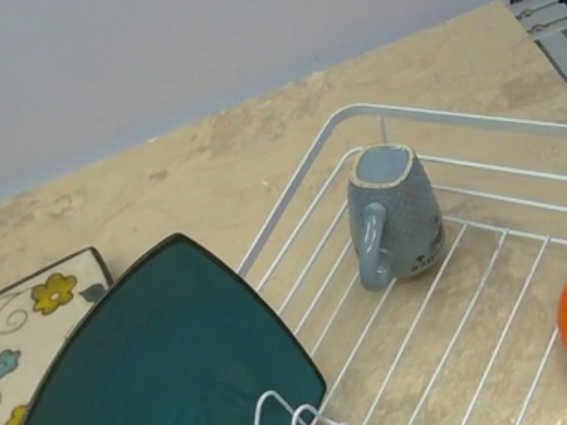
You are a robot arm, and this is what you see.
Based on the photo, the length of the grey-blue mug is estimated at 0.097 metres.
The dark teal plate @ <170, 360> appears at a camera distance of 0.382 metres.
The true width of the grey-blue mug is 0.062 metres.
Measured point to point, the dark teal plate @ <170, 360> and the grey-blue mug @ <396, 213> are 0.187 metres apart.
